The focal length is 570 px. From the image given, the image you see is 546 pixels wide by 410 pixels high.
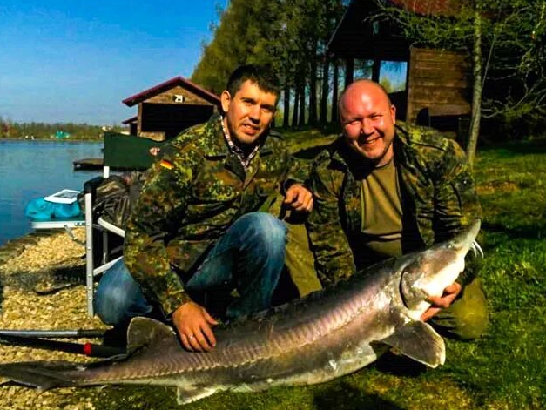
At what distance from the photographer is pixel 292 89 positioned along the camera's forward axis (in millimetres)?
39722

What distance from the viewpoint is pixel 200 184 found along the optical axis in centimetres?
389

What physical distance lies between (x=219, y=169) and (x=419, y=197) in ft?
4.89

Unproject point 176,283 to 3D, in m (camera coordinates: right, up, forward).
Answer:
(-0.59, -0.48, 3.48)

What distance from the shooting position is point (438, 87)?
16826mm

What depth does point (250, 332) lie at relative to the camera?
335 centimetres

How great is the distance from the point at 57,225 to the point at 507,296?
497cm

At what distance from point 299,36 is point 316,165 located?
32.5 meters

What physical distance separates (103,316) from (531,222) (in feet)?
18.6

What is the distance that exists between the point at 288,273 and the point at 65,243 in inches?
317

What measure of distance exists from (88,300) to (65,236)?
749cm

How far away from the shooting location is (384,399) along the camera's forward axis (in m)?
3.51

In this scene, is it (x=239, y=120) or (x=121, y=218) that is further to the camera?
(x=121, y=218)

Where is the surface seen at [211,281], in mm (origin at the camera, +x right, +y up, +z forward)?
(-441, -547, 4037)

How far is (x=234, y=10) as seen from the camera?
39.1 metres

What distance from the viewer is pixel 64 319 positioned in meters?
5.70

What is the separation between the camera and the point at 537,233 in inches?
267

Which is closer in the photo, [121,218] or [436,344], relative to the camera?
[436,344]

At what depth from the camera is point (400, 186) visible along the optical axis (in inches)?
169

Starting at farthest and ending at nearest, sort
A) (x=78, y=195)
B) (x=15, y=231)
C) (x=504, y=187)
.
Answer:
(x=15, y=231) > (x=504, y=187) > (x=78, y=195)

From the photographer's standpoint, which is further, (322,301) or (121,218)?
(121,218)

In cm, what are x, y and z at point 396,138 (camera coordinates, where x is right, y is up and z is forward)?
(92, 49, 421)

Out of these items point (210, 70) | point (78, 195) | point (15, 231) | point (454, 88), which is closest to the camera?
point (78, 195)
